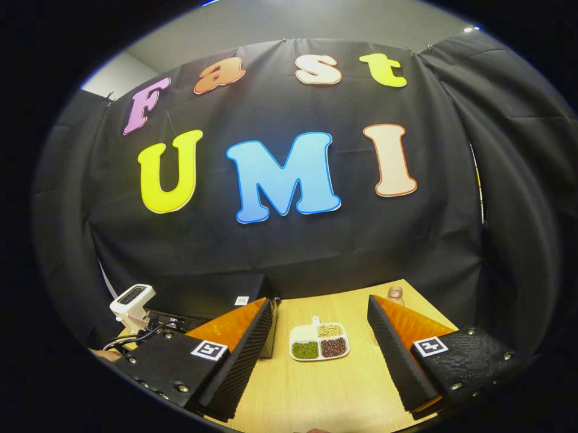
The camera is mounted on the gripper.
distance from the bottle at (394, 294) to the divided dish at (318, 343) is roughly 257 millimeters
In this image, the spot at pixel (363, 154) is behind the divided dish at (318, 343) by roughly 194 millimeters.
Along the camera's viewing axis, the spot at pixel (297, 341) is 421 millimeters out.
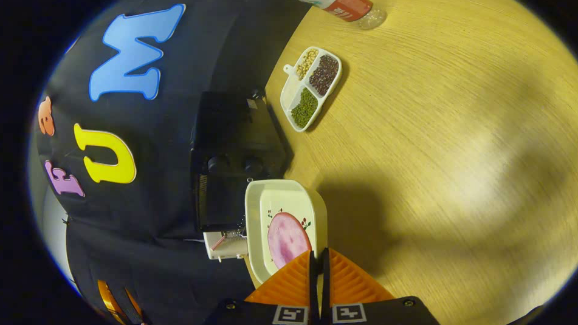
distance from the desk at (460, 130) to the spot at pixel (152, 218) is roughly 1099 millimeters
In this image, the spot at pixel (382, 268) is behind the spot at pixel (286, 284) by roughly 88 millimeters.
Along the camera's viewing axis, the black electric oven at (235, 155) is 325 millimeters out.
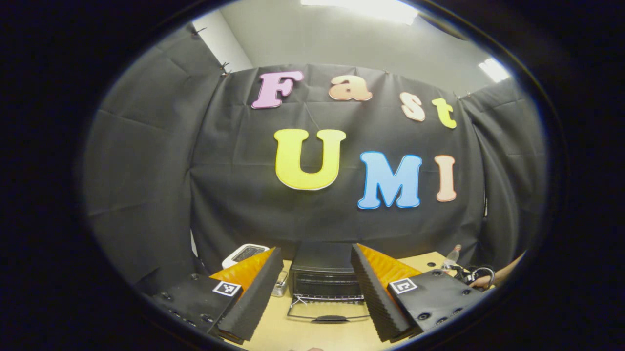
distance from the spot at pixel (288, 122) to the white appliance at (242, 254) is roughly 744 millimeters
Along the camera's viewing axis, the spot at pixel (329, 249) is 552 millimeters out.
